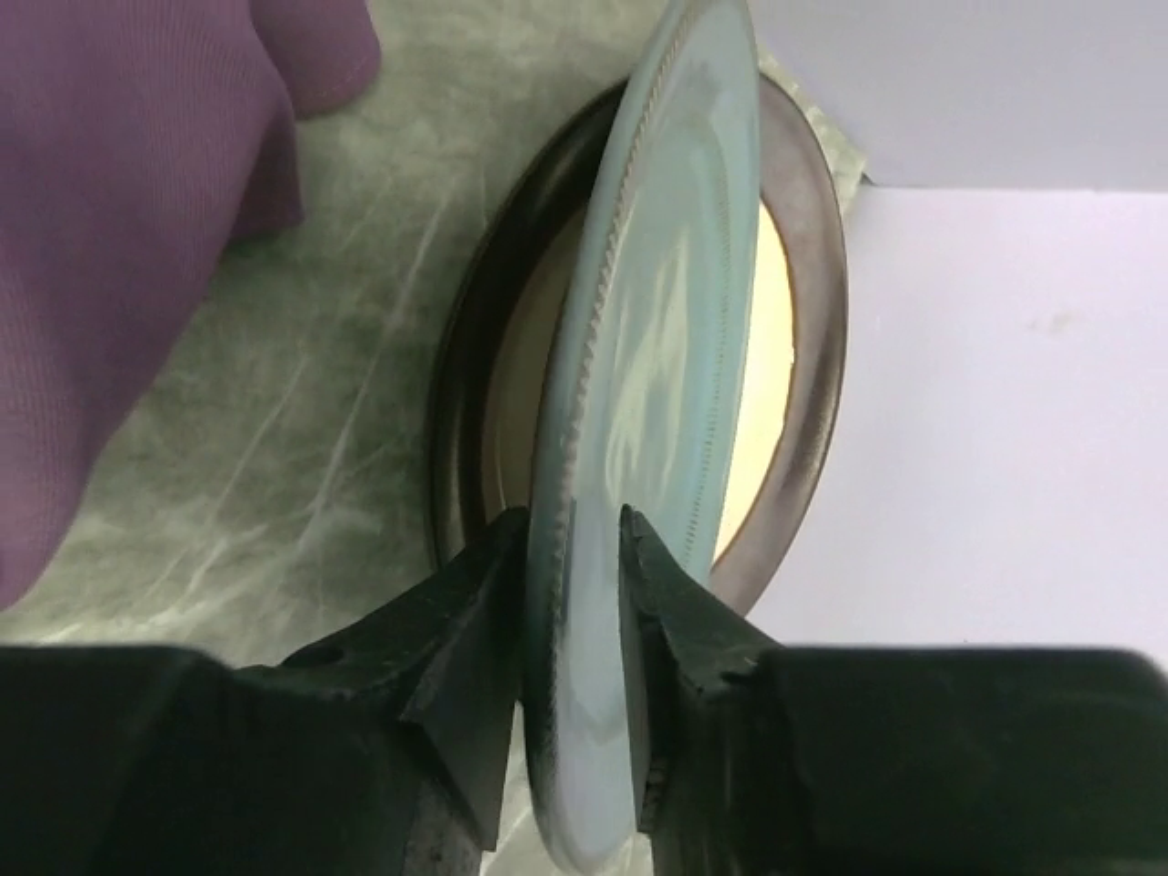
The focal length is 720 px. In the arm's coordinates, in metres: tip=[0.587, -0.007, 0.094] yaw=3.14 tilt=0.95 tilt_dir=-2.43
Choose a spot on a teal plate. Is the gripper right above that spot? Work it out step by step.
Teal plate: pixel (639, 409)
Where the gripper would land: (457, 475)
Error right in the picture ~ 0.051 m
Error up in the picture ~ 0.009 m
Picture right, in the arm's axes = (cos(yaw), sin(yaw)) = (cos(3.14), sin(3.14)) = (-1.000, 0.002)
Picture up, in the arm's axes = (-sin(yaw), cos(yaw)) = (-0.002, -1.000)
Move = error right * picture right + error up * picture up = 0.051 * (-1.000, 0.002) + 0.009 * (-0.002, -1.000) = (-0.051, -0.009) m
Goal = tip + move = (0.587, -0.007) + (-0.051, -0.009) = (0.536, -0.016) m
Distance to move = sqrt((-0.051)**2 + (-0.009)**2) = 0.052 m
Lined up (within 0.02 m)? 0.052 >= 0.02, so no
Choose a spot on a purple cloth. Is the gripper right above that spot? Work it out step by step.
Purple cloth: pixel (148, 110)
Where the gripper would land: (457, 475)
Error right in the picture ~ -0.066 m
Error up in the picture ~ 0.074 m
Picture right, in the arm's axes = (cos(yaw), sin(yaw)) = (cos(3.14), sin(3.14)) = (-1.000, 0.002)
Picture up, in the arm's axes = (-sin(yaw), cos(yaw)) = (-0.002, -1.000)
Move = error right * picture right + error up * picture up = -0.066 * (-1.000, 0.002) + 0.074 * (-0.002, -1.000) = (0.066, -0.074) m
Goal = tip + move = (0.587, -0.007) + (0.066, -0.074) = (0.653, -0.081) m
Distance to move = sqrt(0.066**2 + (-0.074)**2) = 0.099 m
Lined up (within 0.02 m)? 0.099 >= 0.02, so no
